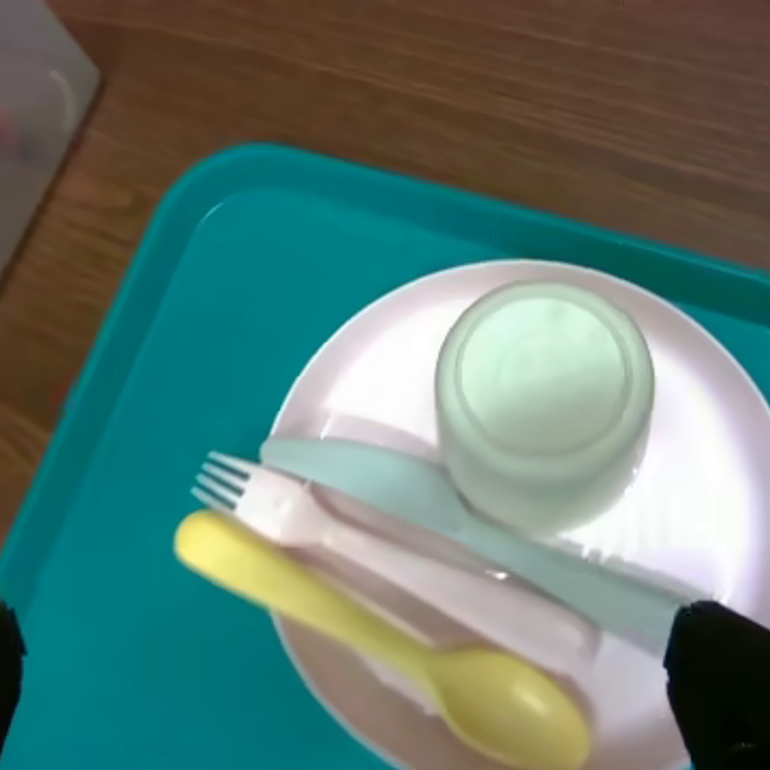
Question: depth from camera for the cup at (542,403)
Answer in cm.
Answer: 19.0 cm

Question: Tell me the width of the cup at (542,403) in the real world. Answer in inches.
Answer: 2.3 in

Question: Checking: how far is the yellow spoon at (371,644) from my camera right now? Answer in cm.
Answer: 24.1 cm

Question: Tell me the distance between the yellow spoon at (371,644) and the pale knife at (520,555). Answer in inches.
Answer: 2.4 in

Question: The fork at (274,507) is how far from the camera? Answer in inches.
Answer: 10.2 in

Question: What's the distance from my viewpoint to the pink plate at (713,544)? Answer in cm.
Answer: 23.6 cm

